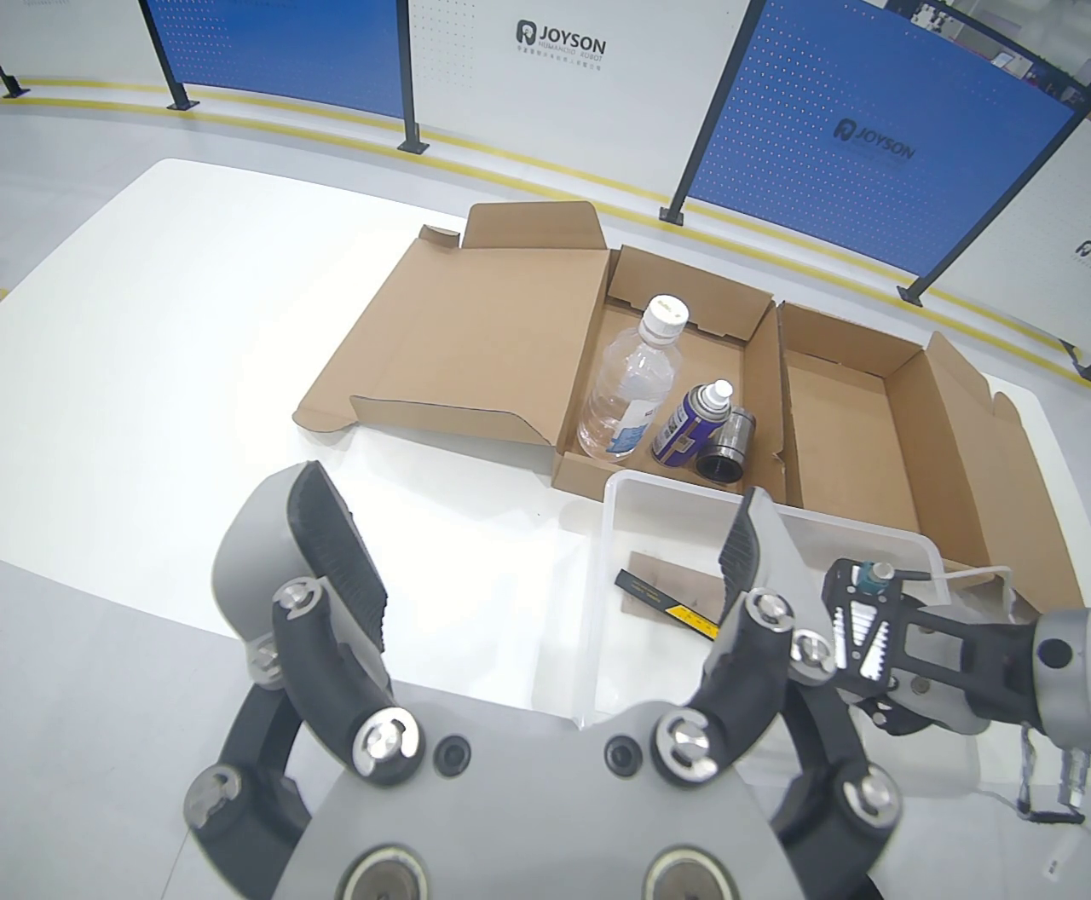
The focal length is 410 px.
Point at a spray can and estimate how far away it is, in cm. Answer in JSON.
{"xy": [702, 411], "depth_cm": 36.5}
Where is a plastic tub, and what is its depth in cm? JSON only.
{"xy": [631, 657], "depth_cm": 35.1}
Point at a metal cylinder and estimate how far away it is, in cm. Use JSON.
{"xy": [721, 460], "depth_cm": 41.1}
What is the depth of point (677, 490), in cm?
32.8
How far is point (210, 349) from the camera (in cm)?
43.9
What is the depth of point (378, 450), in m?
0.410
